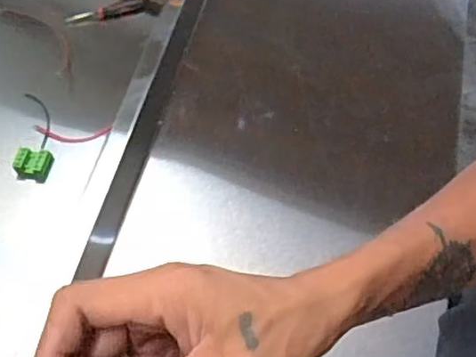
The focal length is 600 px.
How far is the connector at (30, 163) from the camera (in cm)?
54.0
